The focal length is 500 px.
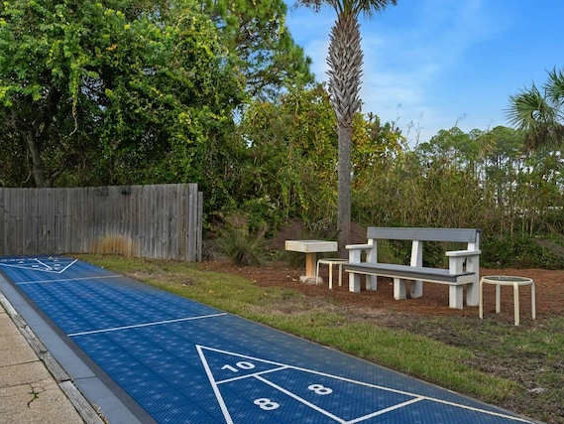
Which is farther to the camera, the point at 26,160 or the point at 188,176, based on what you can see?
the point at 26,160

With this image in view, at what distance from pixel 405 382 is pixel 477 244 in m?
3.45

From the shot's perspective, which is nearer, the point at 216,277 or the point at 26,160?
the point at 216,277

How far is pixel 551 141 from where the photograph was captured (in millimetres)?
11669

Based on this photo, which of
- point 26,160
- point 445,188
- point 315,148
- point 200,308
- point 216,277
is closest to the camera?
point 200,308

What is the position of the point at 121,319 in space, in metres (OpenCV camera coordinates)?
(-1.90, 1.27, 6.01)

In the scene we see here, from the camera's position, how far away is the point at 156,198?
12991 millimetres

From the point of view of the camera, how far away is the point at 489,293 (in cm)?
788

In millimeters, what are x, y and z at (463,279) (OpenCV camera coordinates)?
(2352, 874, 6500)

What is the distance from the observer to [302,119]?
18363mm

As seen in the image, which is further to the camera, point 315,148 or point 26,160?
point 315,148

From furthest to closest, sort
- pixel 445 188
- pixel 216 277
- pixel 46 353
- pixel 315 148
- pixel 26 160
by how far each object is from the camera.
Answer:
pixel 315 148 → pixel 26 160 → pixel 445 188 → pixel 216 277 → pixel 46 353

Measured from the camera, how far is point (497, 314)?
6.27 metres

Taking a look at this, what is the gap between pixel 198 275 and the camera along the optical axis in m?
9.68

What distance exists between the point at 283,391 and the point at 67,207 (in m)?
12.8

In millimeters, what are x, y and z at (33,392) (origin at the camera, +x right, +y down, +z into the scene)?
(-1740, 1262, 3570)

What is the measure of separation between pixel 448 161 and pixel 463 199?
101 centimetres

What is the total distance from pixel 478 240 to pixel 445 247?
3701 mm

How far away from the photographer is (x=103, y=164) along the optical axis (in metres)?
15.1

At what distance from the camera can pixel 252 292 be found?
306 inches

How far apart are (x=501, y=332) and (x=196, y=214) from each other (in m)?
8.20

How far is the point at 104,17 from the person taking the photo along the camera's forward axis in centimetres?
1284

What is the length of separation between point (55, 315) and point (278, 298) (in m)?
2.94
